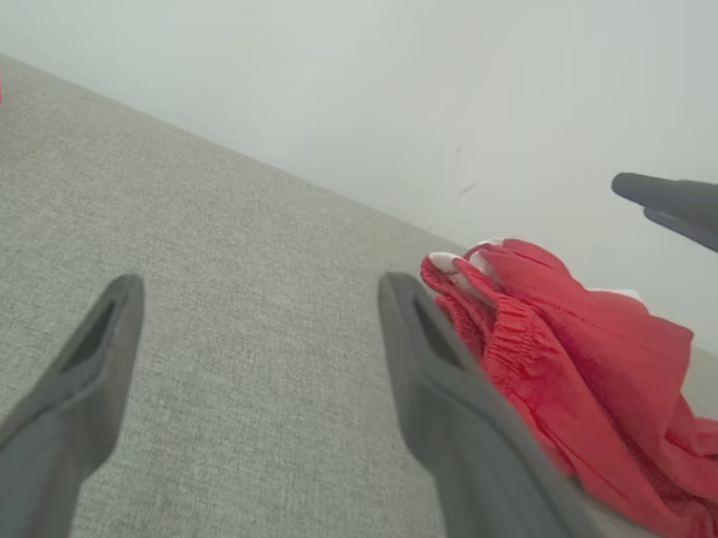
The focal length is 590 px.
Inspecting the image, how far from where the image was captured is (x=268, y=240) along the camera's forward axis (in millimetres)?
341

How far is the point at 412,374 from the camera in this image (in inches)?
3.45

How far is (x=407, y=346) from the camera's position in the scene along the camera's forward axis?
0.302 feet

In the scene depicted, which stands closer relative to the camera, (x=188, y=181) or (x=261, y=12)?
(x=188, y=181)

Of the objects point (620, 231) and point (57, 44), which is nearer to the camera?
point (57, 44)

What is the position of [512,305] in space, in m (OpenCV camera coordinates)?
(0.069, 0.017, 0.284)

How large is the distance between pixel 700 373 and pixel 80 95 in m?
0.539

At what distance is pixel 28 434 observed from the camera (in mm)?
69

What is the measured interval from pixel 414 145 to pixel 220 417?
1.516 ft

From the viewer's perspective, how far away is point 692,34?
61.2 cm

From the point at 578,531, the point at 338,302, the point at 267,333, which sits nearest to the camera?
the point at 578,531

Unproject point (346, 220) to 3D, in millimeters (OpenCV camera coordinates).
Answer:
(-9, -35, 425)

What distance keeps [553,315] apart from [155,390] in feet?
0.609

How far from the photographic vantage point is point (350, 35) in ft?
1.856

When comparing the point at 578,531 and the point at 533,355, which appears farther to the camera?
the point at 533,355

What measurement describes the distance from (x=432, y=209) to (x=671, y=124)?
0.251m

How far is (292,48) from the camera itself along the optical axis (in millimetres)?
565

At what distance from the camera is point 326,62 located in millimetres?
575

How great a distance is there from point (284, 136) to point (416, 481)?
43.6 cm

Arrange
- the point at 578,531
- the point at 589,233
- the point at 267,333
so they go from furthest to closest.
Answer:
the point at 589,233 → the point at 267,333 → the point at 578,531

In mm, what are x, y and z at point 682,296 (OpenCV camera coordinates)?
(381, 33, 764)

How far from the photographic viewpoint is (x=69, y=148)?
318mm

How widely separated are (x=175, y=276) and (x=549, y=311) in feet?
0.583
